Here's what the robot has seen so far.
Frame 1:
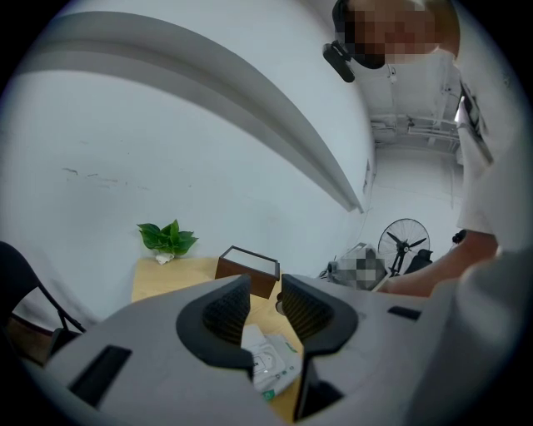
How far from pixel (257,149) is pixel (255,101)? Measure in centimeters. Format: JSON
{"answer_cm": 23.2}

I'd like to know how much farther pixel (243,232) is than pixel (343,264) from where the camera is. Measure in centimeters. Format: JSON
{"answer_cm": 44.9}

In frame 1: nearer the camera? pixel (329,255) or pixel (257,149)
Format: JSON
{"answer": "pixel (257,149)"}

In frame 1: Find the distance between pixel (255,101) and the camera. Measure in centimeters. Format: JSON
{"answer_cm": 47.4}

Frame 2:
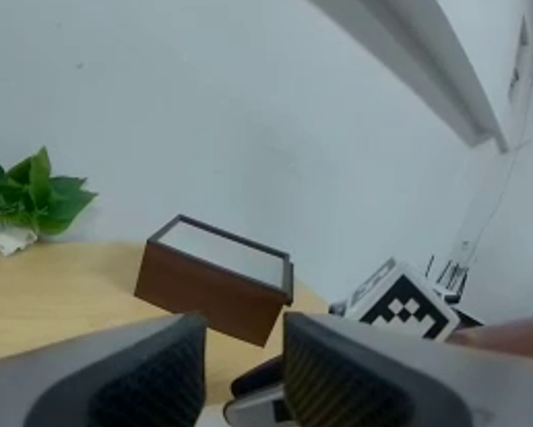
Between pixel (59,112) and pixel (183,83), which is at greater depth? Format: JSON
{"answer": "pixel (183,83)"}

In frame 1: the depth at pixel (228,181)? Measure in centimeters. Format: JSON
{"answer_cm": 52.3}

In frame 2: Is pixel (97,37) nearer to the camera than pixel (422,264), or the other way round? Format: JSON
{"answer": "pixel (97,37)"}

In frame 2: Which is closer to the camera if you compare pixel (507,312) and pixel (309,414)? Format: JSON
{"answer": "pixel (309,414)"}

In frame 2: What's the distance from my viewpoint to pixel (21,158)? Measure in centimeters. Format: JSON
{"answer_cm": 39.3}

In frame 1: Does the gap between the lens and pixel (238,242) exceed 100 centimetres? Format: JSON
{"answer": false}

